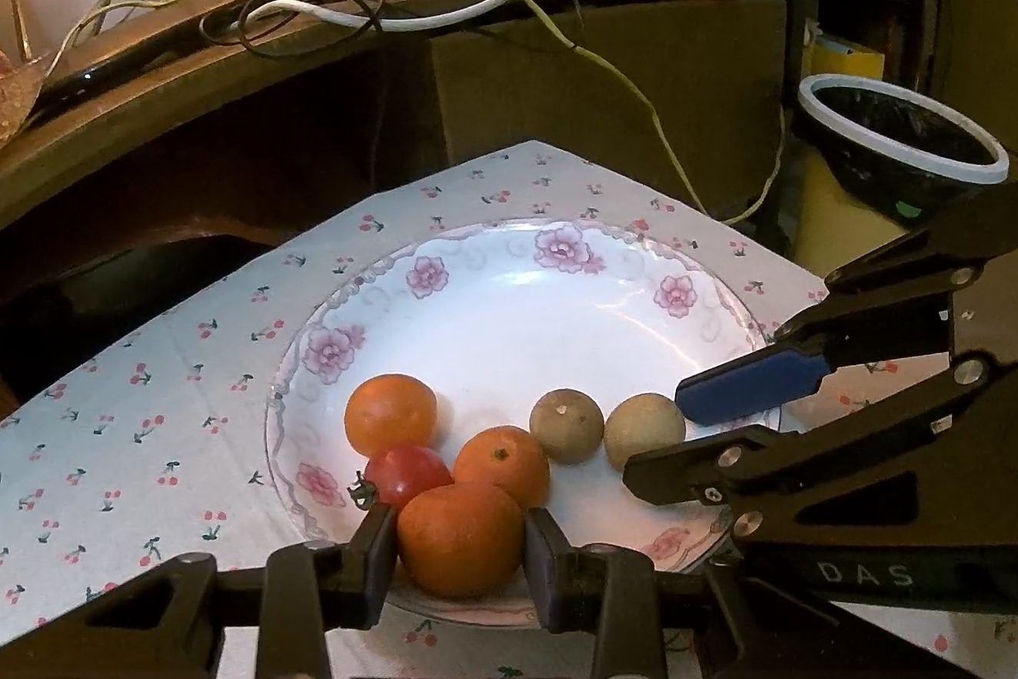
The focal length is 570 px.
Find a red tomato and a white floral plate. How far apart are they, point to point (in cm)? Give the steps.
Red tomato: at (401, 471), depth ≈ 17.1 cm
White floral plate: at (508, 312), depth ≈ 24.6 cm
Offset across the image ≈ 6.9 cm
Depth offset = 24.6 - 17.1 = 7.5 cm
Total distance = √(offset across the image² + depth offset²) = √(6.9² + 7.5²) = 10.2 cm
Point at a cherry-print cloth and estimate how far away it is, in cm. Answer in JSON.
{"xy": [132, 464], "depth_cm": 23.1}
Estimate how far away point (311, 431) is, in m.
0.203
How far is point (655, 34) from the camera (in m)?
0.381
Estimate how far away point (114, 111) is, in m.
0.221
